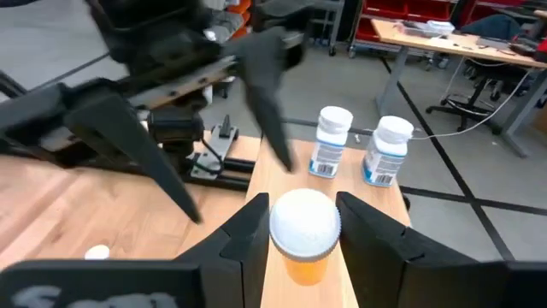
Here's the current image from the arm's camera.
Question: How much is the width of the bottle near (386, 149) in cm? Round it. Format: JSON
Answer: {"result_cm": 4}

Question: How much length does the bottle near (386, 149) have in cm? Round it. Format: JSON
Answer: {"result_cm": 9}

Question: From this vantage point, how far off is the bottle near (386, 149) in cm? Round it. Format: JSON
Answer: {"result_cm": 33}

